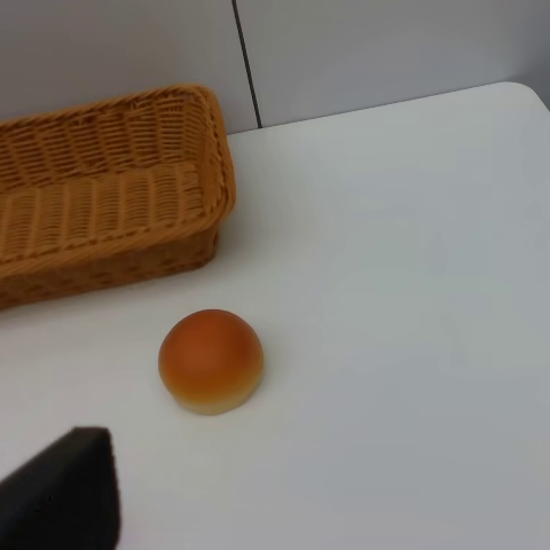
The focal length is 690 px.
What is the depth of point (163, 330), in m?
0.522
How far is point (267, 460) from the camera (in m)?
0.435
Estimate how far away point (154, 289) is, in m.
0.556
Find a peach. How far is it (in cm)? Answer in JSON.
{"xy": [211, 360], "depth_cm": 43.7}
